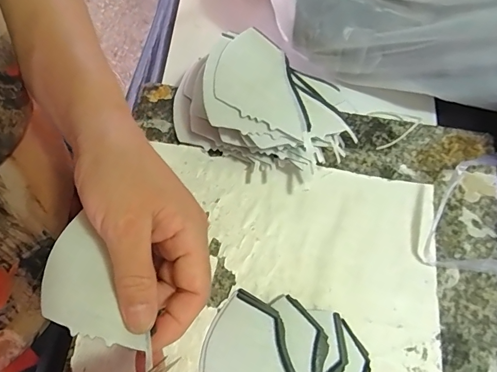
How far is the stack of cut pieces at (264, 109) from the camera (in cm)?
30.5
